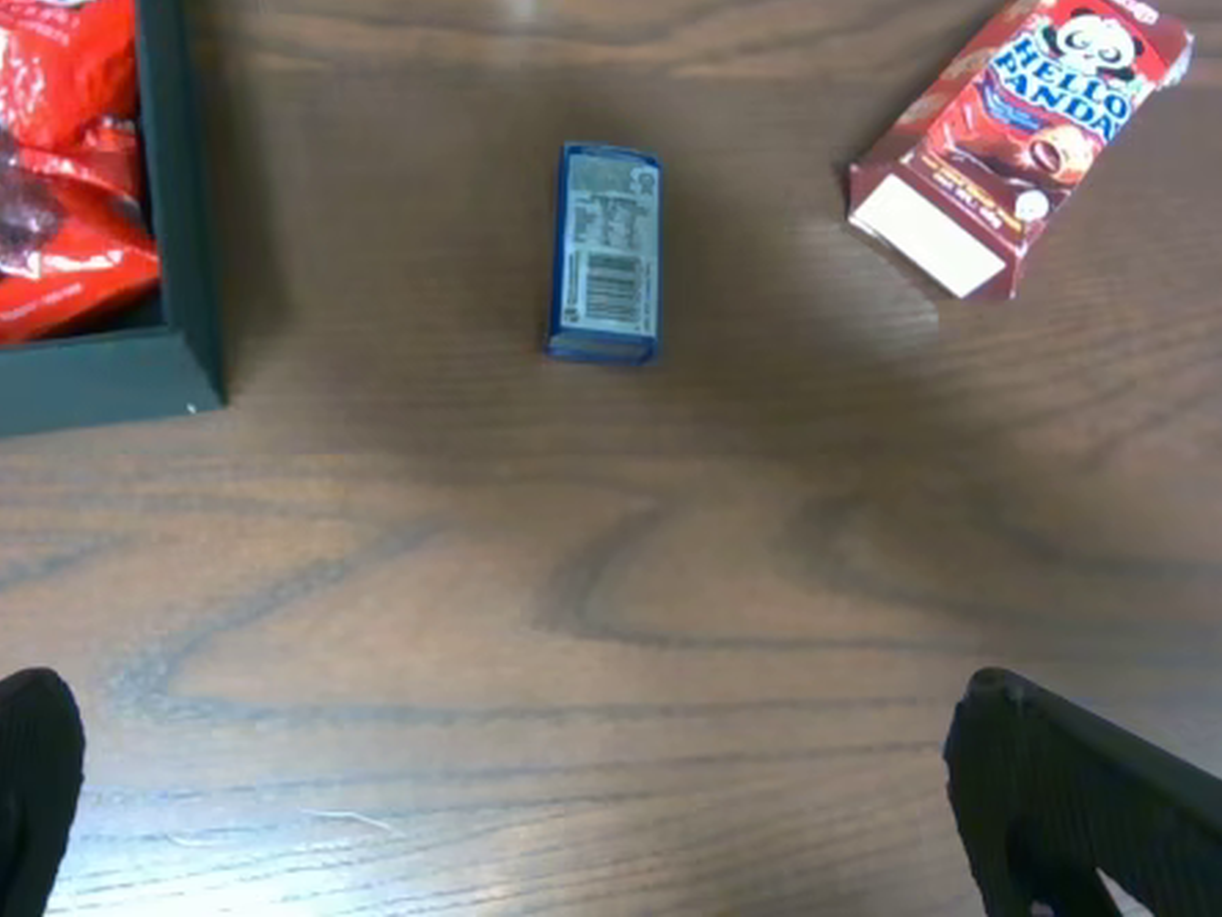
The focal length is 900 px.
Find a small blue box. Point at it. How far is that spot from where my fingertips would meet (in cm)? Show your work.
Where the fingertips would meet: pixel (509, 745), depth ~ 9.5 cm
Small blue box: pixel (609, 177), depth ~ 32.8 cm
Forward = object depth - fingertip depth = 32.8 - 9.5 = 23.3 cm
Right of the fingertips ~ 3.6 cm
Down from the fingertips ~ -12.3 cm
Total distance = sqrt(forward**2 + right**2 + down**2) = sqrt(23.3**2 + 3.6**2 + (-12.3)**2) = 26.6 cm
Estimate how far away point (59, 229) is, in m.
0.266
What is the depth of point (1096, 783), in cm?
7.2
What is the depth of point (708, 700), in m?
0.309
